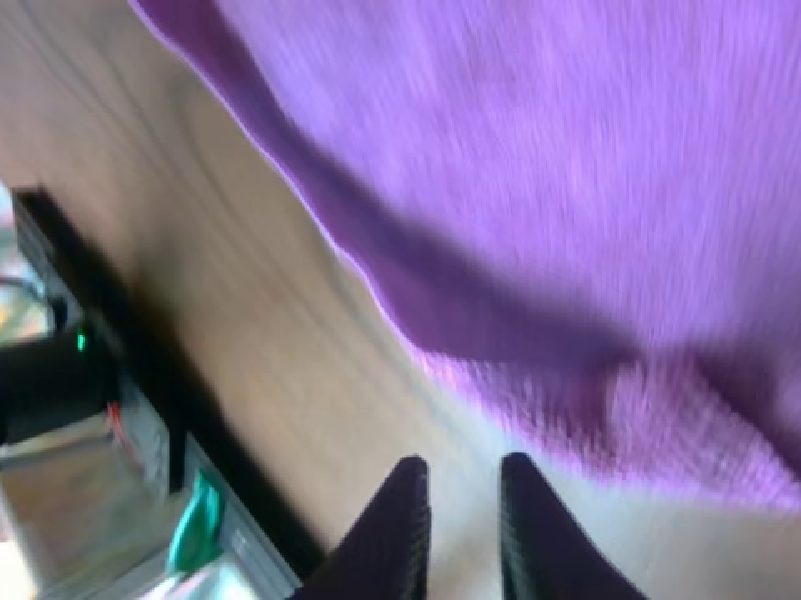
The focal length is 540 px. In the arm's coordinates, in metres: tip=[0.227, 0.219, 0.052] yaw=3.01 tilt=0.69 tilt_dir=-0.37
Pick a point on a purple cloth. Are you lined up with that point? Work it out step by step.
Purple cloth: at (649, 197)
Going straight down, the gripper lands at: (605, 382)
Gap right in the image ≈ 0.006 m
Gap up in the image ≈ 0.047 m
Image right, in the arm's axes = (cos(yaw), sin(yaw)) = (cos(3.01), sin(3.01)) = (-0.991, 0.131)
Image up, in the arm's axes = (-sin(yaw), cos(yaw)) = (-0.131, -0.991)
Move = gap right * image right + gap up * image up = 0.006 * (-0.991, 0.131) + 0.047 * (-0.131, -0.991) = (-0.012, -0.046) m
Target = tip + move = (0.227, 0.219) + (-0.012, -0.046) = (0.215, 0.173) m
Length of the move = sqrt((-0.012)^2 + (-0.046)^2) = 0.048 m
Lined up (within 0.02 m)? 0.048 >= 0.02, so no
